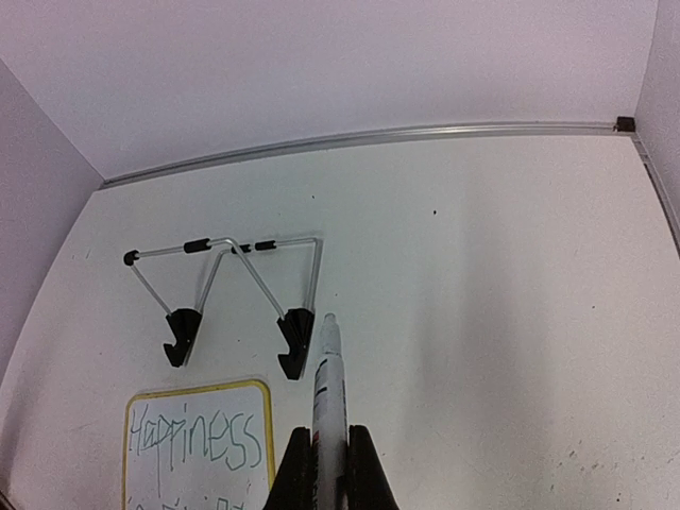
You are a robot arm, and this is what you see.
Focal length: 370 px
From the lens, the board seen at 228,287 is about 0.459 meters away.
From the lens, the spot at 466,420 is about 0.286 meters away.
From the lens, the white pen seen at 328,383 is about 0.111 meters away.
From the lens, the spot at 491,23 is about 0.374 meters away.
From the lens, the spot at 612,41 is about 0.330 meters away.
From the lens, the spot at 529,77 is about 0.421 meters away.
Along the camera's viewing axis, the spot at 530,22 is 0.355 meters out.
